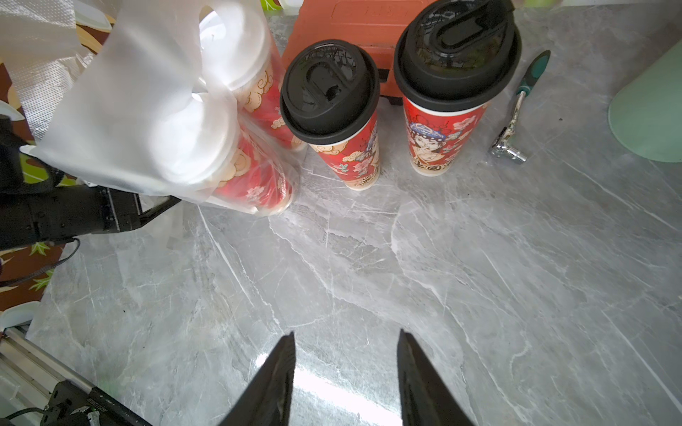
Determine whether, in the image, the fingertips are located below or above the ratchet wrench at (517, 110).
below

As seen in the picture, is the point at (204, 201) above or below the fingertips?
above

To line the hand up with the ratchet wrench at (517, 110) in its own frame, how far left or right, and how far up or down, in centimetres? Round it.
right by 23, up by 6

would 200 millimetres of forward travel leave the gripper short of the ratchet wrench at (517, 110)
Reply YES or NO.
YES

